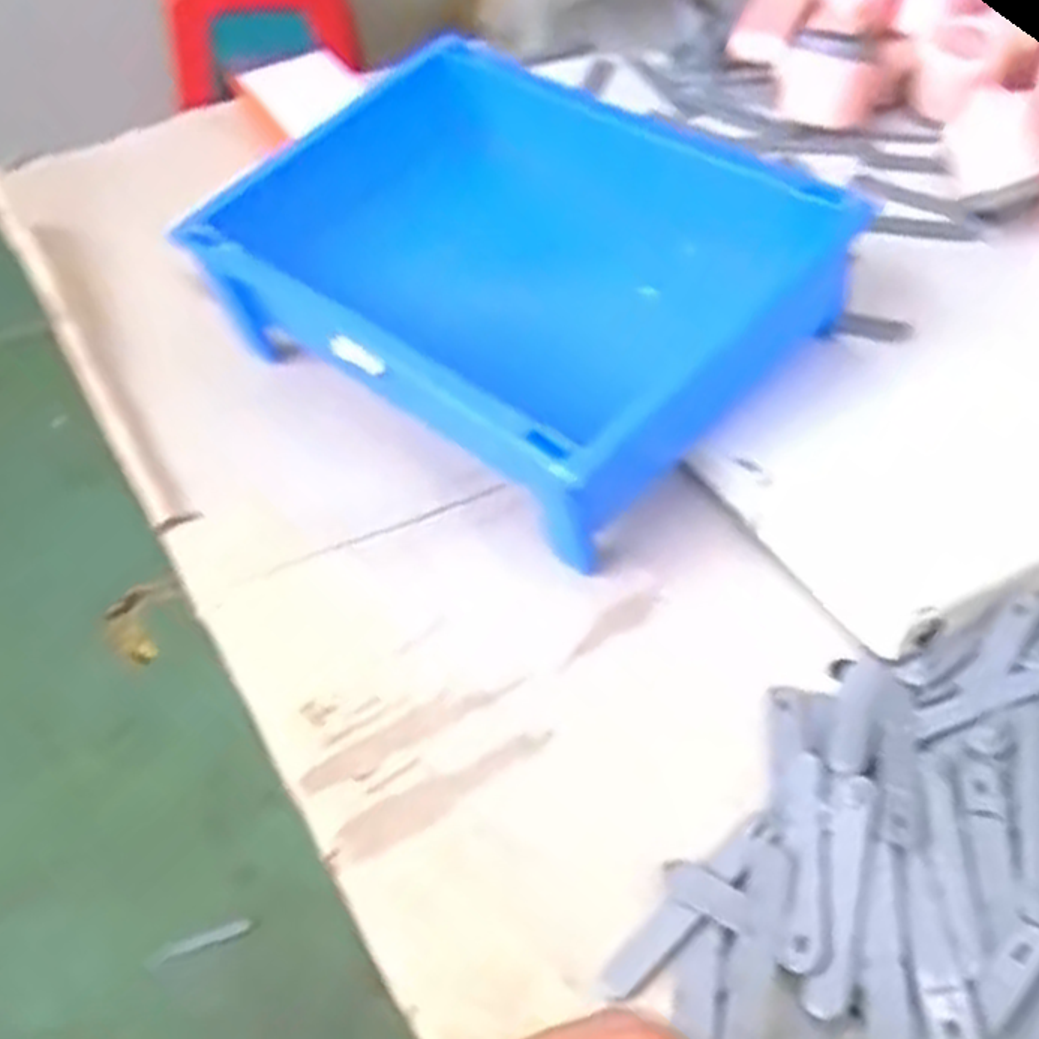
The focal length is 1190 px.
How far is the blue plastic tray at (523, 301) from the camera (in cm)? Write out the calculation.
Edges: (172, 239), (870, 208)
True size ≈ 36.5 cm
Size in the image = sqrt((870 - 172)^2 + (239 - 208)^2) = 699 px
Depth = focal length * true size / size in the image = 1190 * 36.5 / 699 = 62.1 cm
